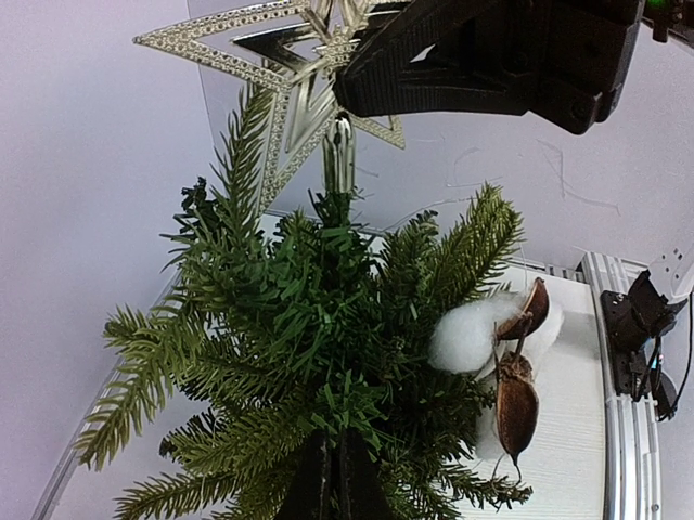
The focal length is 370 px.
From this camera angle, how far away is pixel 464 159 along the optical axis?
560 millimetres

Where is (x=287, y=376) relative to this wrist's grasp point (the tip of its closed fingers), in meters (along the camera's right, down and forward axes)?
(-0.017, -0.010, 0.032)

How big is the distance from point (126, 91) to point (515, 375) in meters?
0.554

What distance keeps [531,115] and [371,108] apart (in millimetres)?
502

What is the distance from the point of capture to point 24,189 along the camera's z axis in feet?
1.041

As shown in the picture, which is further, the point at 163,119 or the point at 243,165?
the point at 163,119

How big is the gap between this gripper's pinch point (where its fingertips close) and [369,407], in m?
0.033

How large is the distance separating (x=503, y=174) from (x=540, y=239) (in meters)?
0.160

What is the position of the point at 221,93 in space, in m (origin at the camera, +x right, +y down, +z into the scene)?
(-0.203, -0.285, 0.594)

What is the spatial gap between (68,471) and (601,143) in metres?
0.935

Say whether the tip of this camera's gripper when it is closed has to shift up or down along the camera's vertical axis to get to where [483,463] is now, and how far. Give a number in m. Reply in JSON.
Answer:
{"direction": "down", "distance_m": 0.209}

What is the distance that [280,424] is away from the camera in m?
0.124

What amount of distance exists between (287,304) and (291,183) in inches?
23.65

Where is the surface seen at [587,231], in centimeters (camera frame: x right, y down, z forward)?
(45.9, -4.2, 56.9)

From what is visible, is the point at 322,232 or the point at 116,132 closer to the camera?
the point at 322,232

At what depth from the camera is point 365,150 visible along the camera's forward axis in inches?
23.68

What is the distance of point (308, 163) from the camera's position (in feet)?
2.116

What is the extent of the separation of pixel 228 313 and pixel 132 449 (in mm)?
455

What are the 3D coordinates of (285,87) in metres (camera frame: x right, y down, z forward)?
(-0.012, -0.040, 0.082)

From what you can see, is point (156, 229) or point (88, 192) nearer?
point (88, 192)

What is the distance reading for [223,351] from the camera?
0.116 meters

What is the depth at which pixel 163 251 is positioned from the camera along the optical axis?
602 millimetres

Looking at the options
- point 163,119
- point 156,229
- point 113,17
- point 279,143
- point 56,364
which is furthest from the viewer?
point 156,229

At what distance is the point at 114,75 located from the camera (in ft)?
1.324

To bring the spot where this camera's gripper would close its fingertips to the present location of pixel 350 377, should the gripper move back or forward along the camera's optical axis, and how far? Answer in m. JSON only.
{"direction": "forward", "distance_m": 0.034}

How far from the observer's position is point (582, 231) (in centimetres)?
57.2

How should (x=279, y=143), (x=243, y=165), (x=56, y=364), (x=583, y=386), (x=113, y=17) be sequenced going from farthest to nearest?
1. (x=583, y=386)
2. (x=56, y=364)
3. (x=113, y=17)
4. (x=243, y=165)
5. (x=279, y=143)
